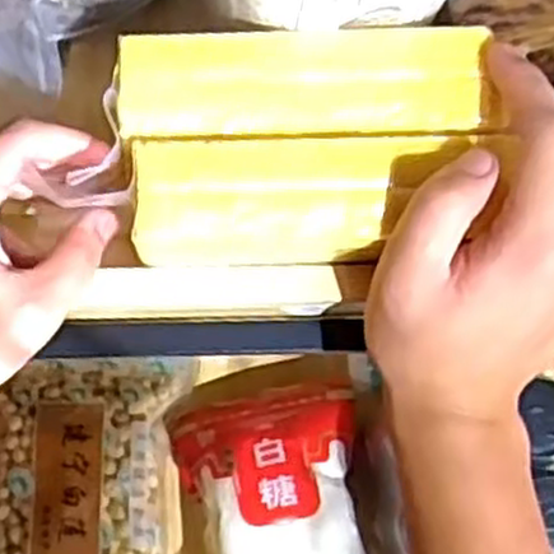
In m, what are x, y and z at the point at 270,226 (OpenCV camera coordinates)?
(-0.003, -0.019, 0.364)

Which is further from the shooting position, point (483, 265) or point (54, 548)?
point (54, 548)

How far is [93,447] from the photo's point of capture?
626 millimetres

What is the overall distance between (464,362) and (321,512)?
0.350 meters

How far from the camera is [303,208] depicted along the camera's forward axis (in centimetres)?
36.3

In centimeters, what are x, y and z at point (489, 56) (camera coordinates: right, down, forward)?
(7.9, -8.2, 37.4)

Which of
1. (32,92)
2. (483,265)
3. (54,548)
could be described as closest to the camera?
(483,265)

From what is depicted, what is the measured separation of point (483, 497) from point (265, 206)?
13.5 centimetres

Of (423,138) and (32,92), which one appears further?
(32,92)

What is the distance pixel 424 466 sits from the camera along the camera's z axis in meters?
0.373

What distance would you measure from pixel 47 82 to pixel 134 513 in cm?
31.4

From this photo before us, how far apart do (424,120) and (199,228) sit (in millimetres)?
96

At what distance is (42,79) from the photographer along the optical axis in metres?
0.412

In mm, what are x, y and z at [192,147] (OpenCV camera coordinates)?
(-32, -49, 362)

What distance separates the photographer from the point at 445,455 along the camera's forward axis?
37.1 centimetres

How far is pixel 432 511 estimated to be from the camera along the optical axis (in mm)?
368

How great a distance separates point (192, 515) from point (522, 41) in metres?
0.472

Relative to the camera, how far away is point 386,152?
368 mm

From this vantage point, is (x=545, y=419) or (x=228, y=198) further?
(x=545, y=419)

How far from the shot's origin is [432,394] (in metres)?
0.375

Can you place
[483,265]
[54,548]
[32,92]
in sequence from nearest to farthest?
1. [483,265]
2. [32,92]
3. [54,548]

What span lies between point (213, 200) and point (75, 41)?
0.424 ft

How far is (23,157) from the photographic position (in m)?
0.351
